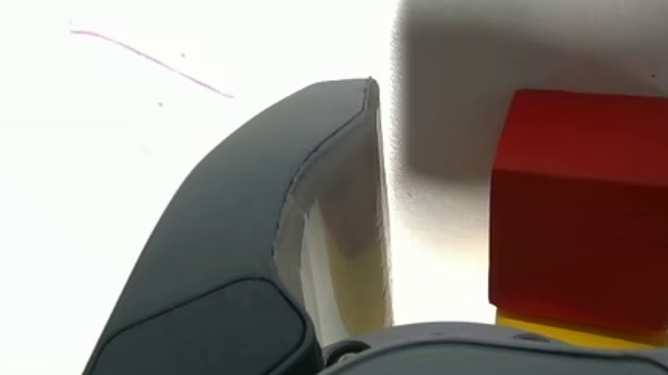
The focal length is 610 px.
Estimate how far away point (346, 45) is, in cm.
17.0
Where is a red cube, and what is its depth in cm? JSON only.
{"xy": [592, 209], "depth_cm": 12.4}
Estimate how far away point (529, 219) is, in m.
0.130
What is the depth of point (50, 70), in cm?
21.3
